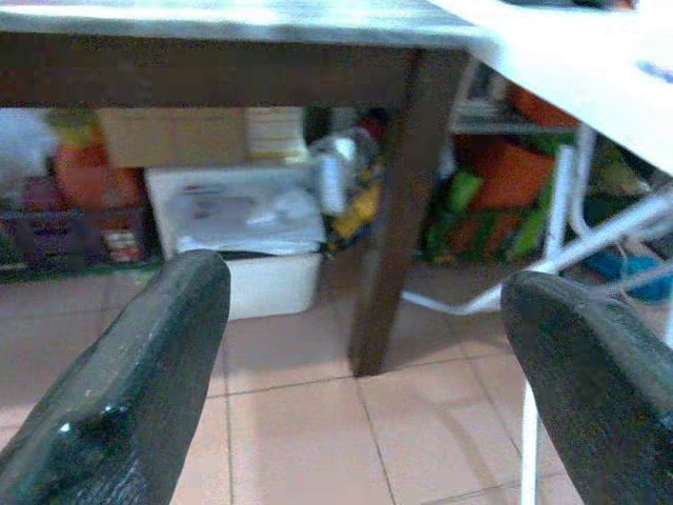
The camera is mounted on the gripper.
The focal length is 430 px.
[INFO] depth to the spot at pixel (443,128) (centimeters): 58
[INFO] d(the spot at pixel (56,225), the dark table leg at (394,210)) (centimeters): 84
[INFO] the spot at pixel (330,308) depth value (centimeters): 110
[INFO] the spot at pixel (416,145) to the spot at pixel (349,62) depth separation (centimeters): 9
[INFO] the spot at pixel (330,308) to the spot at pixel (119,261) straight line (centimeters): 58
[INFO] distance from camera to the dark table leg at (394,210) (centimeters): 66
[INFO] range to the spot at pixel (563,336) (centimeters): 8
[INFO] the spot at pixel (119,261) depth estimate (centimeters): 113
